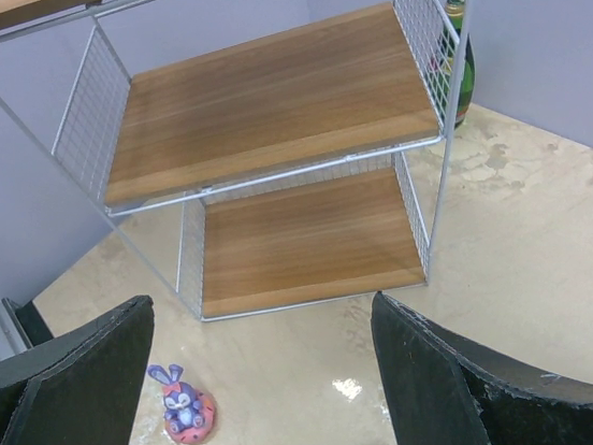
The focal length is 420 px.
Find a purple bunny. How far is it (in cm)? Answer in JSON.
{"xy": [183, 404], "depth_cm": 48.3}
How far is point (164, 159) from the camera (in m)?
0.39
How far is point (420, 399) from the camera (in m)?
0.10
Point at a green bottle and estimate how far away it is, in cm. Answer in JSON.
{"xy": [454, 6], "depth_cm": 50.5}
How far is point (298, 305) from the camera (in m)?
0.55
